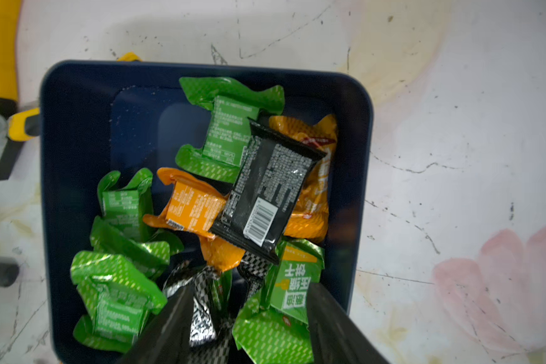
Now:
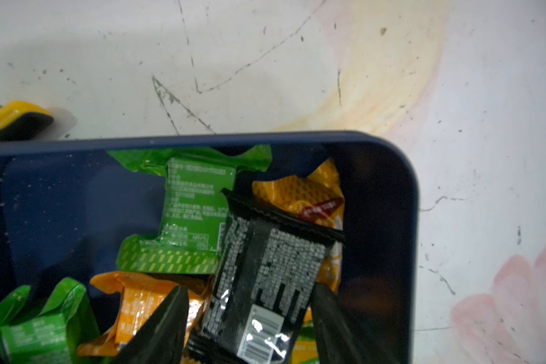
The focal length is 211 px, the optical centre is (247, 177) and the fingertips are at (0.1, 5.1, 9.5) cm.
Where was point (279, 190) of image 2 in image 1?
[287, 123]
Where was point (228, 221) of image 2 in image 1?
[249, 144]
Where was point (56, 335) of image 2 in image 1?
[132, 204]
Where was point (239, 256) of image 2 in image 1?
[252, 162]
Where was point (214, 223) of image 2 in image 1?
[239, 146]
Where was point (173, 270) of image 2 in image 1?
[208, 176]
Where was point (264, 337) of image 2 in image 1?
[263, 221]
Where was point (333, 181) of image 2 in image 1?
[332, 129]
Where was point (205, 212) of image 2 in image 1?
[235, 136]
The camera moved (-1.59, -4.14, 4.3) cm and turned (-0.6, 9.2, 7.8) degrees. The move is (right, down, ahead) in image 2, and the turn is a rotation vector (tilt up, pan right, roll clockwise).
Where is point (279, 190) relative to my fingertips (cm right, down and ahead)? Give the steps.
In image 1: (287, 123)
Lens distortion: small
Without the rotation = (287, 123) rotated by (0.6, -9.2, -7.8) degrees = (245, 119)
Parallax in y = 119 − 190 = -71 px
Pixels from centre = 119 − 177 = -58 px
Depth = (focal length × move down − pixels from centre × move ahead) / parallax = (211 × (-4.14) − (-58) × 4.3) / (-71) = (-873.54 − (-249.4)) / (-71) = -624.14 / (-71) = 8.8 cm
Right of the camera = (x − centre x) × depth / focal length = (279 − 247) × 8.8 / 211 = 1.3 cm
Down from the camera = (y − centre y) × depth / focal length = (190 − 177) × 8.8 / 211 = 0.5 cm
From the fingertips = (right, down, depth) − fingertips = (1.3, 0.5, 8.8) − (0.1, 5.1, 9.5) = (1.2, -4.6, -0.7) cm
Between the fingers? no
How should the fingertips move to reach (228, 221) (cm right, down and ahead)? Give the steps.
In image 1: (249, 144)
Lens distortion: small
Without the rotation = (249, 144) rotated by (0.6, -9.2, -7.8) degrees = (210, 144)
Parallax in y = 144 − 221 = -77 px
Pixels from centre = 144 − 177 = -33 px
Depth = (focal length × move down − pixels from centre × move ahead) / parallax = (211 × (-4.14) − (-33) × 4.3) / (-77) = (-873.54 − (-141.9)) / (-77) = -731.64 / (-77) = 9.5 cm
Right of the camera = (x − centre x) × depth / focal length = (228 − 247) × 9.5 / 211 = -0.9 cm
Down from the camera = (y − centre y) × depth / focal length = (221 − 177) × 9.5 / 211 = 2.0 cm
From the fingertips = (right, down, depth) − fingertips = (-0.9, 2.0, 9.5) − (0.1, 5.1, 9.5) = (-1.0, -3.1, 0.0) cm
Between the fingers? no
